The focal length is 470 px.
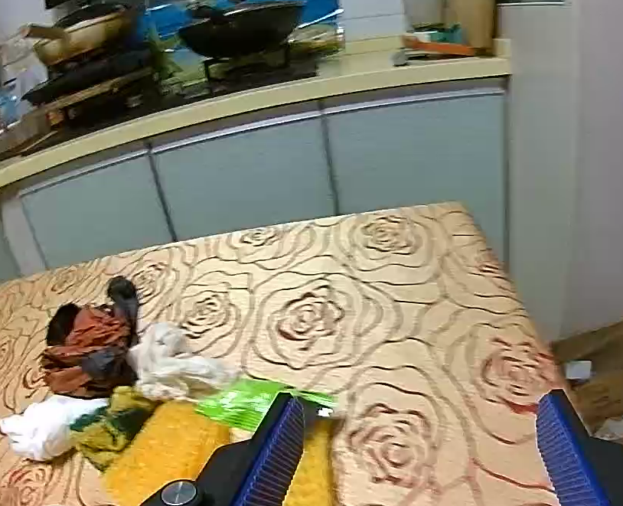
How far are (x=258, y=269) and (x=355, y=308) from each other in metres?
0.127

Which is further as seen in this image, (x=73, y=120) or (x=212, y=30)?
(x=73, y=120)

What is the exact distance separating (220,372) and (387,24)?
1.315m

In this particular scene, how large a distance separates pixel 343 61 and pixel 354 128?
0.291 meters

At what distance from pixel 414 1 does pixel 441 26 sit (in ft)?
0.405

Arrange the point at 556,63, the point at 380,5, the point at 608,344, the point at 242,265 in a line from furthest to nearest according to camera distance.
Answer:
the point at 380,5 > the point at 608,344 > the point at 556,63 > the point at 242,265

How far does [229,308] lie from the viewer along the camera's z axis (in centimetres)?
40.8

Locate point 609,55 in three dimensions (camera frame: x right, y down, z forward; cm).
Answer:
(44.8, -32.8, 58.9)

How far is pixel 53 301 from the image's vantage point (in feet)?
1.637

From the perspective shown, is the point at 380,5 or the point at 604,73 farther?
the point at 380,5

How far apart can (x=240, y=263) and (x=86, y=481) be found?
26.8cm

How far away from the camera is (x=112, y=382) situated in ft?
1.003

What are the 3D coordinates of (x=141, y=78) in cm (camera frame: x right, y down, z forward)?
(-49.0, -47.7, 119.1)

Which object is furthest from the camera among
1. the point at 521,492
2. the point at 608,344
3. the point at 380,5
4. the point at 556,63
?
the point at 380,5

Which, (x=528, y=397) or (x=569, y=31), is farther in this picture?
(x=569, y=31)

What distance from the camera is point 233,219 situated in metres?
0.995

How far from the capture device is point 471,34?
886 mm

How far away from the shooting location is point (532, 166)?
843 mm

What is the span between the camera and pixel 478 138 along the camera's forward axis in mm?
931

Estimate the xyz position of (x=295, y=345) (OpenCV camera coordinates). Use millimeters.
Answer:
(-13, 67, 344)

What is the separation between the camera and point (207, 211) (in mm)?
985

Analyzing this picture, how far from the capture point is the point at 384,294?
37.8 cm

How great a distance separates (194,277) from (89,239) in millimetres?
661
